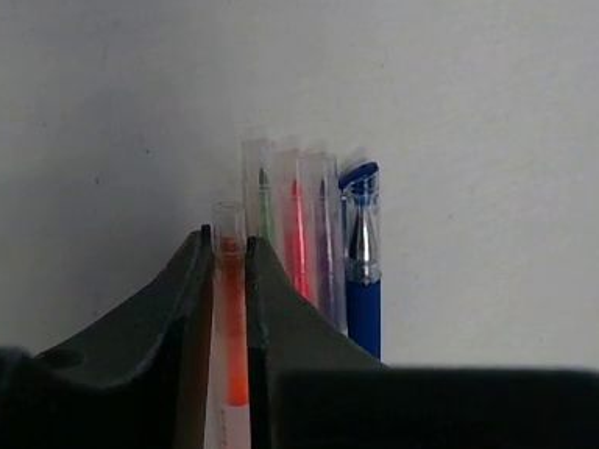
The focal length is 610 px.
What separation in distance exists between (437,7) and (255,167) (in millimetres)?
80

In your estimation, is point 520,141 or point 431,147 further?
point 520,141

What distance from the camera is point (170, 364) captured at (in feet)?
0.321

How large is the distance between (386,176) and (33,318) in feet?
0.358

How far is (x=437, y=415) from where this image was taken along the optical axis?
0.034 meters

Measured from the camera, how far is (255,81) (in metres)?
0.155

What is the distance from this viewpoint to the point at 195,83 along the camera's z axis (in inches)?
5.73

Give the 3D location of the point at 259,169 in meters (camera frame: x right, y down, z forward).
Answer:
(-0.011, -0.015, 0.162)

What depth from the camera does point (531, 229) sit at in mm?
245

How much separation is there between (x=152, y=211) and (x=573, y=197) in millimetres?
186

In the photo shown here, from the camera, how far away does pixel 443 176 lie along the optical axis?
0.207 metres

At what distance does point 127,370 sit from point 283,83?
105 mm

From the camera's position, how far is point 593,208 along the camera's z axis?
0.885 feet

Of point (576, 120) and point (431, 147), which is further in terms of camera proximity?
point (576, 120)

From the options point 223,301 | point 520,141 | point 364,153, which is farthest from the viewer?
point 520,141

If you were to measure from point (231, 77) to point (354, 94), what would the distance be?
0.136ft

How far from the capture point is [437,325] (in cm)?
22.4

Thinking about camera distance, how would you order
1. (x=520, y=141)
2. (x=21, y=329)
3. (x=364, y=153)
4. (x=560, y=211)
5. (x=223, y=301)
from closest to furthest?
1. (x=21, y=329)
2. (x=223, y=301)
3. (x=364, y=153)
4. (x=520, y=141)
5. (x=560, y=211)

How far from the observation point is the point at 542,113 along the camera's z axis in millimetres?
232

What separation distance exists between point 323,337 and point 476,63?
0.477ft

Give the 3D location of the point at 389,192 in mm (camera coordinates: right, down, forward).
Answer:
(28, -10, 194)

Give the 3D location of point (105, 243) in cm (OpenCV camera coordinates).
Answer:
(-4.6, 0.5, 14.2)

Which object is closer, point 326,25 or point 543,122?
point 326,25
